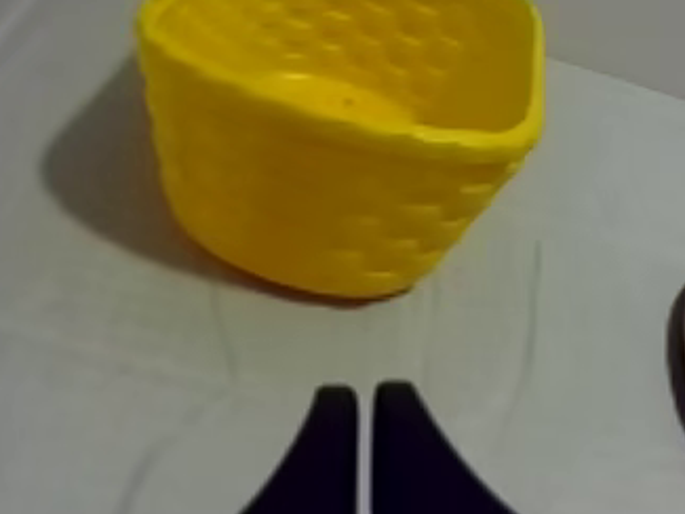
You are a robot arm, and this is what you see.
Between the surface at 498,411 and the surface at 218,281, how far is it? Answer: 15.1 cm or so.
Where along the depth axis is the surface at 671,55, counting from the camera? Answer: The surface at 671,55 sits about 68.4 cm away.
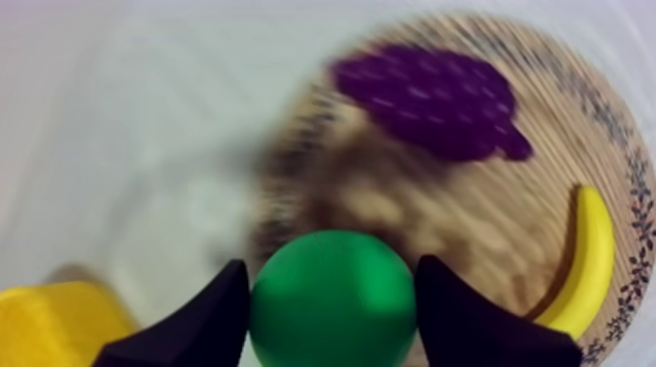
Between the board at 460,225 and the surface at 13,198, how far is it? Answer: 52.7 cm or so.
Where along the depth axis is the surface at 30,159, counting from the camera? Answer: The surface at 30,159 sits about 36.0 cm away.
